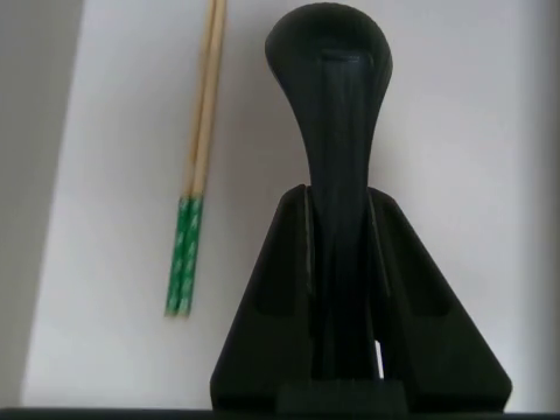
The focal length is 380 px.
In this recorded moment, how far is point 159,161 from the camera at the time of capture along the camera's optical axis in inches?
10.89

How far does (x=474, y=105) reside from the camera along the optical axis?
25.4cm

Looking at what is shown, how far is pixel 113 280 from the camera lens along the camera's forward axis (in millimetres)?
271

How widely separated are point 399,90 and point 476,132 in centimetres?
6.0

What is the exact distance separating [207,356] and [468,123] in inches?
9.44

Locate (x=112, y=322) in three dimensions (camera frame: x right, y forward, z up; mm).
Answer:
(-114, 268, -77)

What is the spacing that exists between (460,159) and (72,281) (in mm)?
278

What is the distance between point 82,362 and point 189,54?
226 mm

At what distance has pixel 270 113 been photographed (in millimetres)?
272

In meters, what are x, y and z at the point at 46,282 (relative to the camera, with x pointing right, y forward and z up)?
(-0.159, 0.272, -0.050)

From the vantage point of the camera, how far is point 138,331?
26.8 cm

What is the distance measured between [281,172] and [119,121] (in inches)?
4.72

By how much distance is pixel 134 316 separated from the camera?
0.882 feet

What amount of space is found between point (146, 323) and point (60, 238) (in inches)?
3.31

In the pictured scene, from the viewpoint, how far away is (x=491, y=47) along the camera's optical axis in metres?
0.258

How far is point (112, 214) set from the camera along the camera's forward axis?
0.274 m

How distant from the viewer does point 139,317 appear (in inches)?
10.57

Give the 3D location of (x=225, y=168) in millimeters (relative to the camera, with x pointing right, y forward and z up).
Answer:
(-37, 271, 29)
